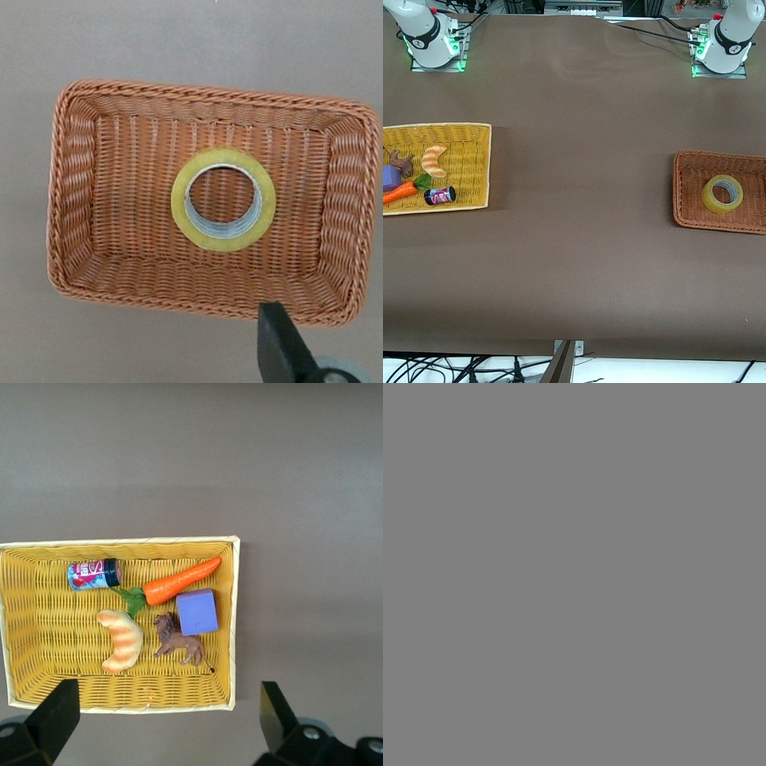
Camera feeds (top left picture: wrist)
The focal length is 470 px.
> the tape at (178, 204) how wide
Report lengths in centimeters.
11.2 centimeters
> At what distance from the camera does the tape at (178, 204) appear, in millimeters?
504 millimeters
